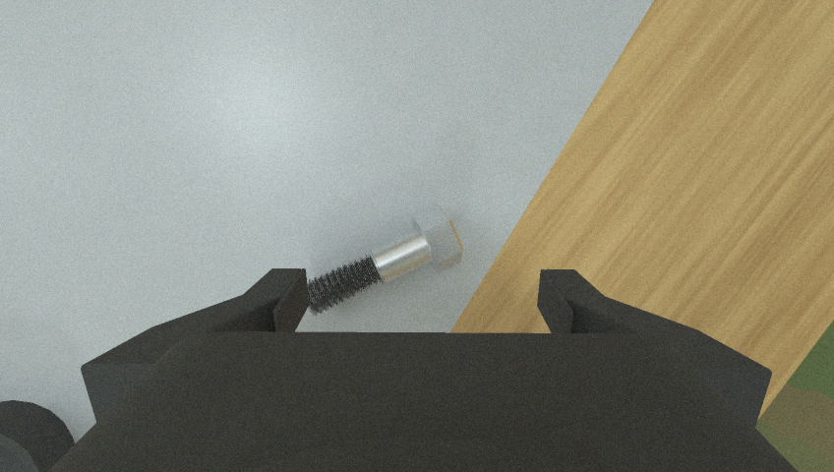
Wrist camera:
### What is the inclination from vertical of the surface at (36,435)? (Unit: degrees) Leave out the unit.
0

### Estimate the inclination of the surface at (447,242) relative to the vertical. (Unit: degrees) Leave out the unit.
90

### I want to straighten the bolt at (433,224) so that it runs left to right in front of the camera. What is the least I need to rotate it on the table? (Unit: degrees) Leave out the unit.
24

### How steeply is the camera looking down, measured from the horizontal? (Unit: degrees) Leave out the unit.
78

